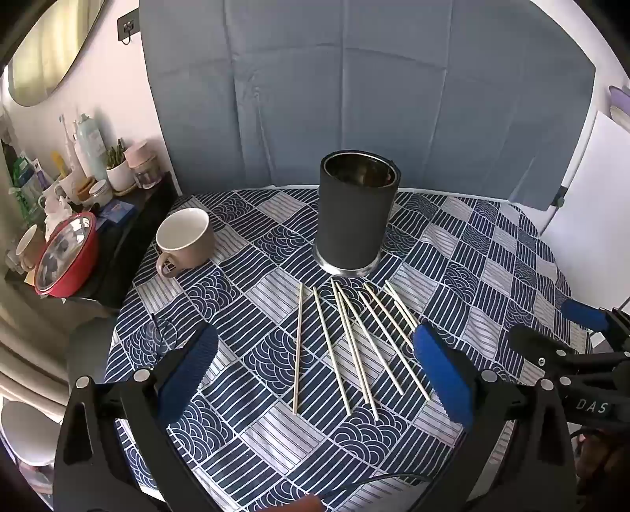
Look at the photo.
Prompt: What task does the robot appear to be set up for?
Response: picking up scattered sticks, likely to put in the container

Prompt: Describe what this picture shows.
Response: Two robot grippers with blue fingers reach over a table covered in a navy and white patchwork-patterned cloth, with loose thin sticks, a dark cylindrical container and a mug on it, and a cluttered dark side surface at the left.

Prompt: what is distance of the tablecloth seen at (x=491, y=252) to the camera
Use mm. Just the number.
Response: 404

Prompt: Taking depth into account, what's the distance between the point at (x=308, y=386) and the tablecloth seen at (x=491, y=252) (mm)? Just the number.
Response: 437

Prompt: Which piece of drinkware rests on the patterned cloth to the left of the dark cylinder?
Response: a light-coloured mug

